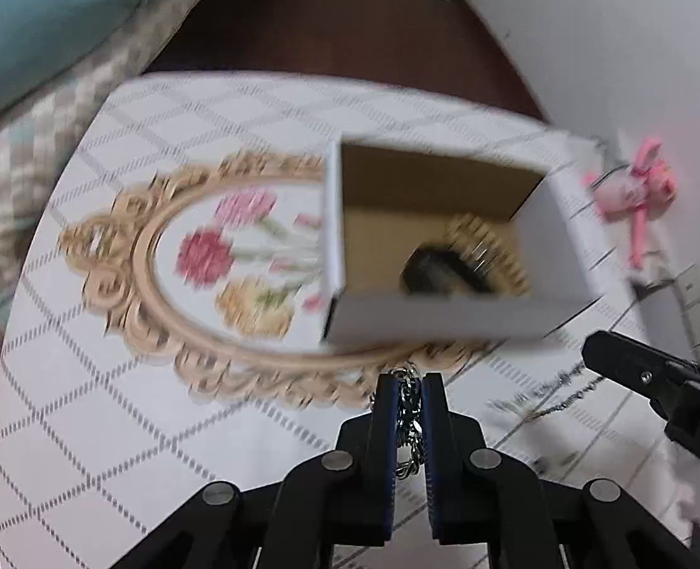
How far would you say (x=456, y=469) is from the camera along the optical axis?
7.1cm

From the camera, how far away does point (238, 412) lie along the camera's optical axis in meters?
0.219

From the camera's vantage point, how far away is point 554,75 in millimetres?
1040

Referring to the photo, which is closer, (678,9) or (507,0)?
(678,9)

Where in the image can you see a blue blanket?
(26, 1)

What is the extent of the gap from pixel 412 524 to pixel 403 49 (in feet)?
5.030

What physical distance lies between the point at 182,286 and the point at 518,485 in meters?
0.243

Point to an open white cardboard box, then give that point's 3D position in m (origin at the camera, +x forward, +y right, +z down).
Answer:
[548,215], at (0.272, 0.155, -0.055)

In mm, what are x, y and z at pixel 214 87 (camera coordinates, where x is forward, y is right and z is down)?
(355, -150, -206)

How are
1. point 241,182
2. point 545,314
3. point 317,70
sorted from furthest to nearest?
point 317,70
point 241,182
point 545,314

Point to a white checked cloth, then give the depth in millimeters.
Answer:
(108,410), 202 millimeters

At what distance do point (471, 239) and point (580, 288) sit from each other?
102mm

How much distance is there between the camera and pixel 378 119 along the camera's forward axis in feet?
1.203

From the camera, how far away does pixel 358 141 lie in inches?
9.70

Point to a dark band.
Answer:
(435, 275)

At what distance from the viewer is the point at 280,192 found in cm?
30.2

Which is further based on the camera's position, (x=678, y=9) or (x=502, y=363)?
(x=678, y=9)

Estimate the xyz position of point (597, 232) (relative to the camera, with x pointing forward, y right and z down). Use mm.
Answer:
(349, 263, -56)

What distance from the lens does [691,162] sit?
56.8 cm

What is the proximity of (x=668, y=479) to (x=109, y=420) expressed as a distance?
44.4cm

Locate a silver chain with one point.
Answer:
[410, 422]

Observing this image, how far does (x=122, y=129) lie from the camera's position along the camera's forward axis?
30.9 cm

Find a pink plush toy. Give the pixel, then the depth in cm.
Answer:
[643,196], 65.7 cm
